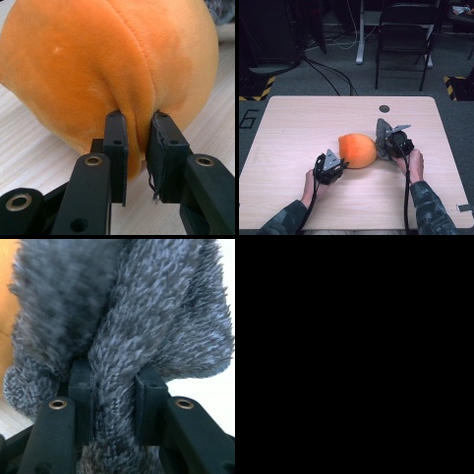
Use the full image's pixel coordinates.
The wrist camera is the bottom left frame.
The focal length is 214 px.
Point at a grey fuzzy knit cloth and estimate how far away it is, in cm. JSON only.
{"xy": [118, 312], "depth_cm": 7.8}
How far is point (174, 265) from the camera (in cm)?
7.3
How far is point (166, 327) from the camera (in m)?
0.081
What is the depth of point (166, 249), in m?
0.072
